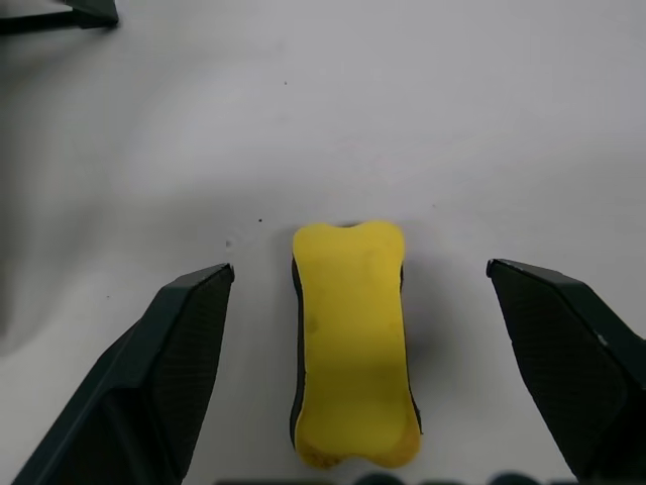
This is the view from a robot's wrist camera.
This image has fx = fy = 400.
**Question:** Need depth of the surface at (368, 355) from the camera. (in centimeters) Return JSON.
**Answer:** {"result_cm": 11.1}

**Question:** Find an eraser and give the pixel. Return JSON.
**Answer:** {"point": [351, 333]}

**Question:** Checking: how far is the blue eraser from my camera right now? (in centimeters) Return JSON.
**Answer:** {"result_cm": null}

